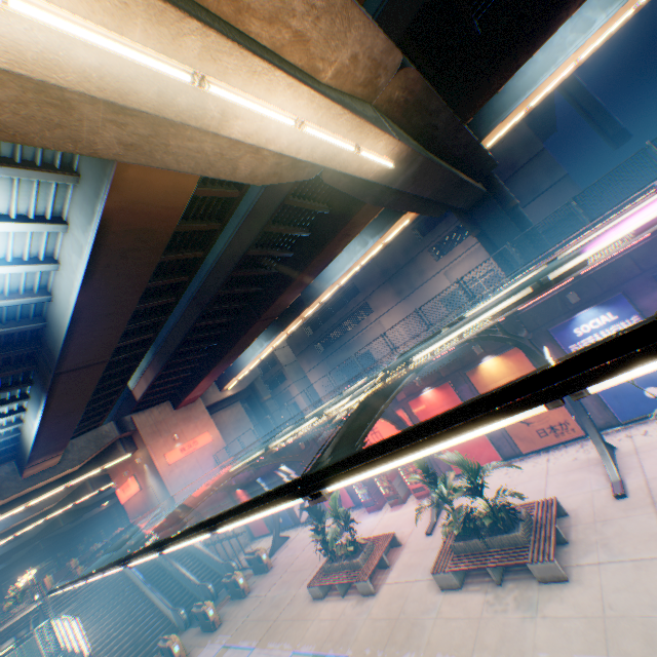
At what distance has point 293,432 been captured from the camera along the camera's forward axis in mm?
7844

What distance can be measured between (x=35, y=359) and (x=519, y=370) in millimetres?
21157

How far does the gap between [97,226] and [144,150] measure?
10.5ft

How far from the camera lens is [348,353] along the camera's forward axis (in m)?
45.2

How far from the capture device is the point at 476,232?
22.6 meters

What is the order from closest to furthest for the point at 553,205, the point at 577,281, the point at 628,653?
the point at 628,653
the point at 577,281
the point at 553,205

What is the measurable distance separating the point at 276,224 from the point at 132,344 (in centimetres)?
1094

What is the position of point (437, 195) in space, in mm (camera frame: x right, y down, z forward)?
(5403, -6570, 16234)

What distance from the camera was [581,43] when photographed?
47.3ft

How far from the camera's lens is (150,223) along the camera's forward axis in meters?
9.26

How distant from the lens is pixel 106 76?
14.7 feet

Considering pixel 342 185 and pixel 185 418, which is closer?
pixel 342 185

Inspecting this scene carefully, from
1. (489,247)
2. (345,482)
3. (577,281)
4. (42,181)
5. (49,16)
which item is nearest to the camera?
(345,482)

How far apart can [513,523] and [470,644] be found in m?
3.42

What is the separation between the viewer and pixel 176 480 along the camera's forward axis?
28.5 meters

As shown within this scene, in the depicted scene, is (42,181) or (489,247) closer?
(42,181)

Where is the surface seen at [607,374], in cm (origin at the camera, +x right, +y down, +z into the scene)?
(136, 22, 160)

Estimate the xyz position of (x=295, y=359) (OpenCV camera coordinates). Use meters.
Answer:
(-5.56, 5.22, 54.78)

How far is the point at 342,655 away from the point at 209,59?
15826 mm

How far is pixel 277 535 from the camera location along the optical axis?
78.6ft

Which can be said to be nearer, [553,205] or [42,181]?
[42,181]

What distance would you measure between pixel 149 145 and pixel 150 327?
14418 mm

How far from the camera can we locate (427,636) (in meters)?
9.29
